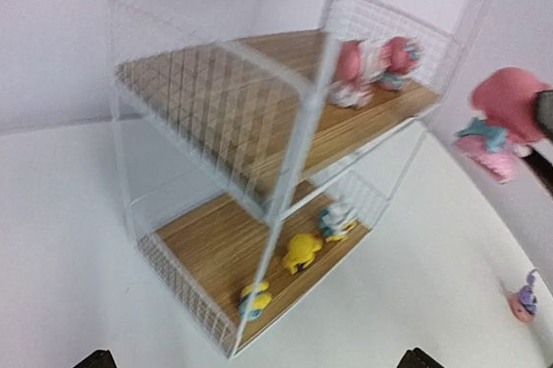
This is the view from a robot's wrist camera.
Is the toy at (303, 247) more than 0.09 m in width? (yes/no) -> no
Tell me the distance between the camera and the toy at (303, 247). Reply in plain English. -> In this image, the depth of the toy at (303, 247) is roughly 0.393 m.
